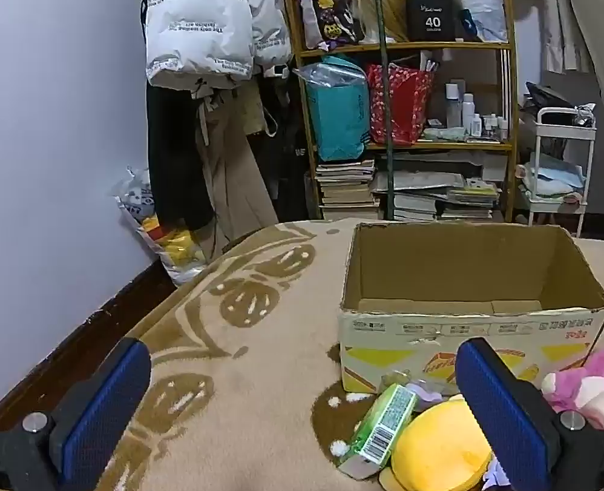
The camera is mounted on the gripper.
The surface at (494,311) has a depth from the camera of 40.1 cm.
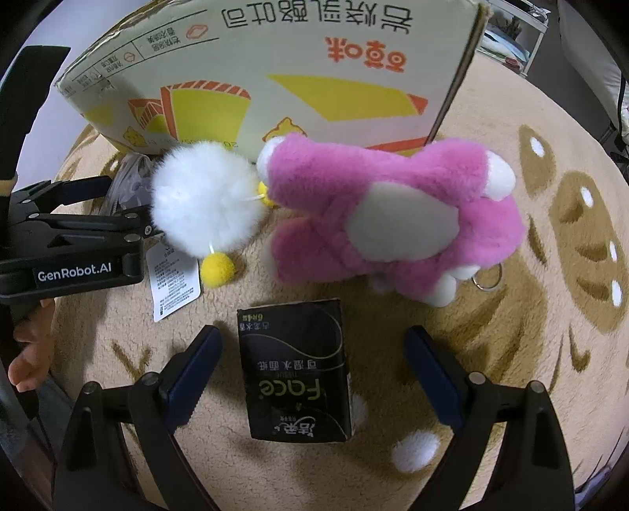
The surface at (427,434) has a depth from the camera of 9.4 cm.
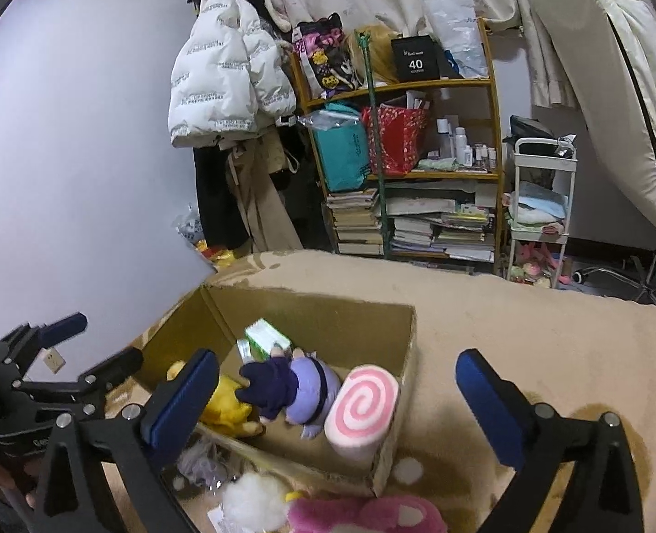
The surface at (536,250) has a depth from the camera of 90.5 cm.
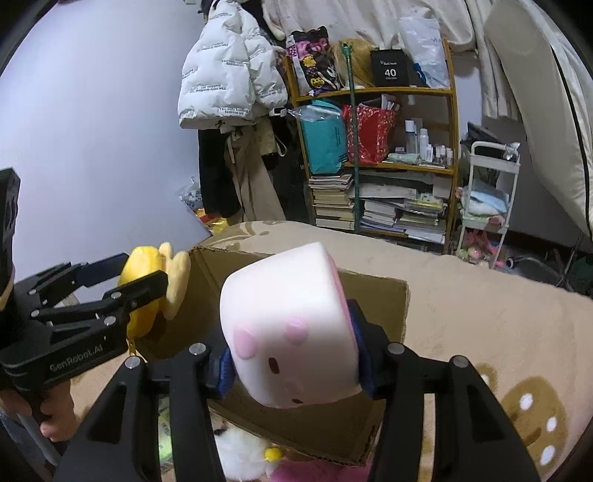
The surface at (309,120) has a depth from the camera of 83.5 cm.
